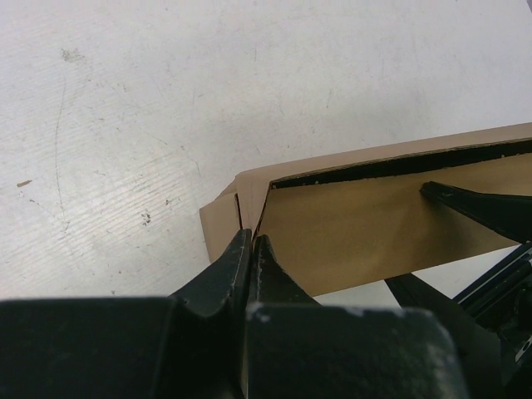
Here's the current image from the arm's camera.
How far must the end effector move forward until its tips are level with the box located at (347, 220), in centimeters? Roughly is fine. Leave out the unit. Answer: 3
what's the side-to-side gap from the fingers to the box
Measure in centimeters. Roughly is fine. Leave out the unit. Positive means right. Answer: 5
